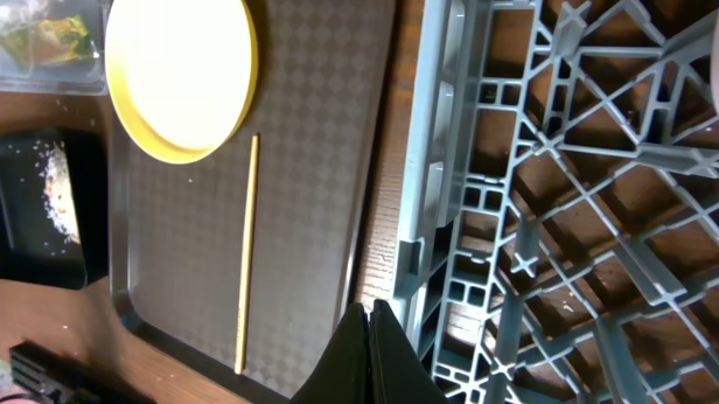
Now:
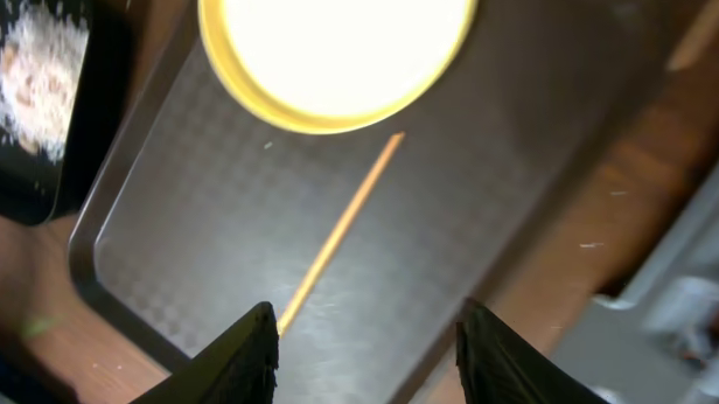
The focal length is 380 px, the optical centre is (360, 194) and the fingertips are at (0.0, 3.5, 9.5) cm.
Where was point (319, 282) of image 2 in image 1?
[252, 269]
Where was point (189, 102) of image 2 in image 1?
[141, 171]
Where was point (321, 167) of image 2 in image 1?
[225, 182]
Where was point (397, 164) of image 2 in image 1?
[263, 160]
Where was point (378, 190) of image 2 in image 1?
[260, 184]
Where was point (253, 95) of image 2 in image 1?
[168, 149]
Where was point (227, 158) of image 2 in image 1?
[172, 201]
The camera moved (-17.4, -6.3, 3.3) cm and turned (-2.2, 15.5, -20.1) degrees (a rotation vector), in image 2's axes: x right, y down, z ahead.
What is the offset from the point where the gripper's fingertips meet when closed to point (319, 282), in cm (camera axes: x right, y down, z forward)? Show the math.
Match in image 1: (252, 269)
Lens distortion: small
Without the rotation = (252, 269) rotated by (2.2, -15.5, 20.1) degrees = (111, 197)
Disparity in x = 111 - 319 = -208 px
Pixels from centre = 111 - 360 = -249 px
Depth = (focal length * move right - pixels from centre * move ahead) / disparity = (380 * (-17.4) - (-249) * 3.3) / (-208) = (-6612 - (-821.7)) / (-208) = -5790.3 / (-208) = 27.8 cm
Right of the camera = (x - centre x) * depth / focal length = (319 - 360) * 27.8 / 380 = -3.0 cm
Down from the camera = (y - centre y) * depth / focal length = (282 - 194) * 27.8 / 380 = 6.4 cm
Offset = (right, down, depth) - fingertips = (-3.0, 6.4, 27.8) - (0.0, 3.5, 9.5) = (-3.0, 2.9, 18.3) cm
Between the fingers? no
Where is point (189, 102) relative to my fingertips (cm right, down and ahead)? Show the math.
Match in image 1: (141, 171)
Lens distortion: small
Without the rotation = (141, 171) rotated by (2.2, -15.5, 20.1) degrees = (6, 37)
Disparity in x = 6 - 189 = -183 px
Pixels from centre = 6 - 360 = -354 px
Depth = (focal length * move right - pixels from centre * move ahead) / disparity = (380 * (-17.4) - (-354) * 3.3) / (-183) = (-6612 - (-1168.2)) / (-183) = -5443.8 / (-183) = 29.7 cm
Right of the camera = (x - centre x) * depth / focal length = (189 - 360) * 29.7 / 380 = -13.4 cm
Down from the camera = (y - centre y) * depth / focal length = (102 - 194) * 29.7 / 380 = -7.2 cm
Offset = (right, down, depth) - fingertips = (-13.4, -7.2, 29.7) - (0.0, 3.5, 9.5) = (-13.4, -10.7, 20.2) cm
Between the fingers? no
